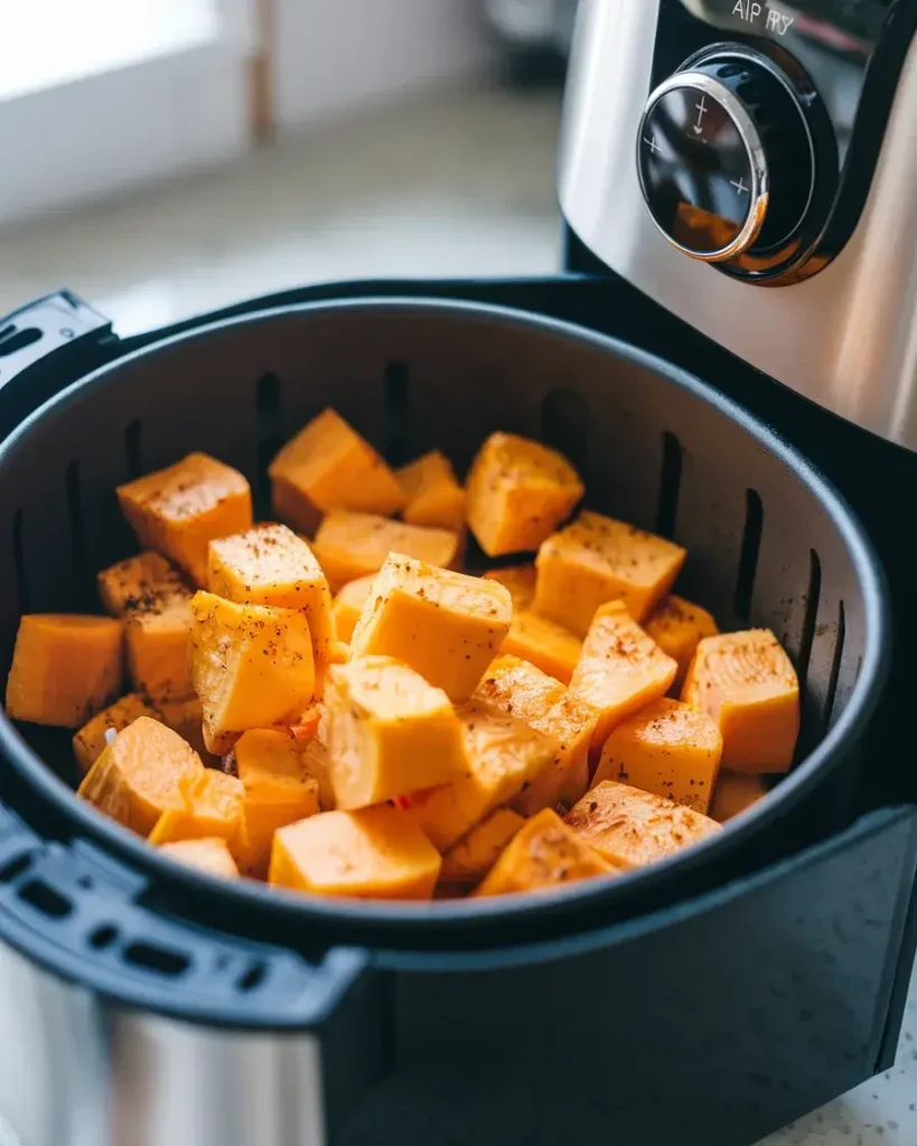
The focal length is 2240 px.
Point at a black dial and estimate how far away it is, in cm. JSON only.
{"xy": [724, 157], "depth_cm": 50.7}
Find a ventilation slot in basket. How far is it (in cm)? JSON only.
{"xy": [749, 555], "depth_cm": 57.6}
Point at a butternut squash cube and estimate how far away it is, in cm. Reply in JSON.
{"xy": [355, 855], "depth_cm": 46.8}
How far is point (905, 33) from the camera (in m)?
0.475
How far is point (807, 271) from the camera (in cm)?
51.3
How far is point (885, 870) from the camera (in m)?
0.466
